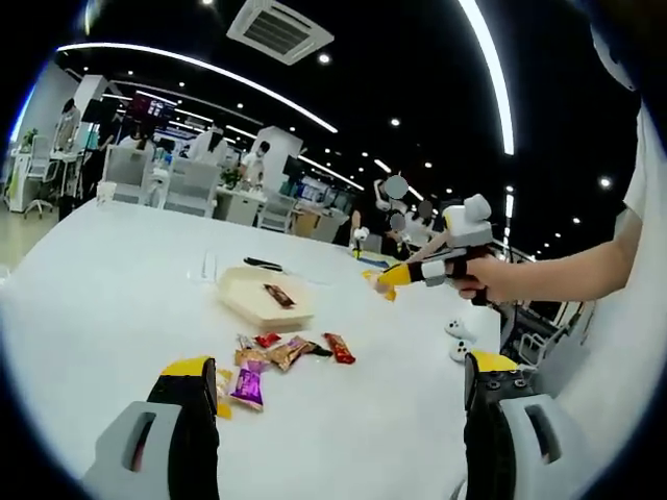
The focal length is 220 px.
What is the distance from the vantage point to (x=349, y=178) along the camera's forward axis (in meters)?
5.50

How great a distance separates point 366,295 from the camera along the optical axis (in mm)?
742

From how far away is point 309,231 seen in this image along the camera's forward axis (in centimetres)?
493.1

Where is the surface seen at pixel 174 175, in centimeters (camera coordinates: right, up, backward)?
(-127.9, 62.5, -130.6)

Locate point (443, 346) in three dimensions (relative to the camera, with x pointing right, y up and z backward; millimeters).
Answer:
(302, -260, -538)

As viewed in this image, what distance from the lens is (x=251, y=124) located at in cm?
499.2

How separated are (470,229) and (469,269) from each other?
0.06m

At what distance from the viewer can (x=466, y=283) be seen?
295mm

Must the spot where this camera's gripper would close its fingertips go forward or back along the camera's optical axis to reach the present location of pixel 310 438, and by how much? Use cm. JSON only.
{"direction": "forward", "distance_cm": 5.8}

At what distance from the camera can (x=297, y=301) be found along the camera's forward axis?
492mm

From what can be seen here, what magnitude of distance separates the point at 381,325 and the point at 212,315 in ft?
1.34

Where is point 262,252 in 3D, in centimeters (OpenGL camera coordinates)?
(-26.5, 0.8, -75.0)

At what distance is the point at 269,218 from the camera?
118.86 inches

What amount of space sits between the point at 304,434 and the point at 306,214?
4.81 m

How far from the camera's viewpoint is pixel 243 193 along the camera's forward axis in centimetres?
288.5

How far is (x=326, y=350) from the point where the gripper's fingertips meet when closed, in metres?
0.26

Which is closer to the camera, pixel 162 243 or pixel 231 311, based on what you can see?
pixel 231 311

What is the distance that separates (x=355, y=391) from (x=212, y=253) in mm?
516

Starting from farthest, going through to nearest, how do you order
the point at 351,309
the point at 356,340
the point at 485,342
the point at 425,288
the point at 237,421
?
the point at 425,288 > the point at 485,342 > the point at 351,309 > the point at 356,340 > the point at 237,421

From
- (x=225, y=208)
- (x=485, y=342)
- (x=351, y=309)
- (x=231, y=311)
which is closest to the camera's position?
(x=231, y=311)

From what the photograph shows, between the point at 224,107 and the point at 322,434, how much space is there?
608.8cm

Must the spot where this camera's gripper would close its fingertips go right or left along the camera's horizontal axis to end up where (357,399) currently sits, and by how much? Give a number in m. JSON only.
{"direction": "right", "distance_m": 0.033}

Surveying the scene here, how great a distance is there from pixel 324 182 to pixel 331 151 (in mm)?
888

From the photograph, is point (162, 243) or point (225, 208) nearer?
point (162, 243)

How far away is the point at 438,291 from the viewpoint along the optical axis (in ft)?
4.39

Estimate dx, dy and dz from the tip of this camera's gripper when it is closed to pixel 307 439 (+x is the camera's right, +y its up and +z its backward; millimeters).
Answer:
(-30, -154, -56)

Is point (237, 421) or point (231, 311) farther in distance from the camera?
point (231, 311)
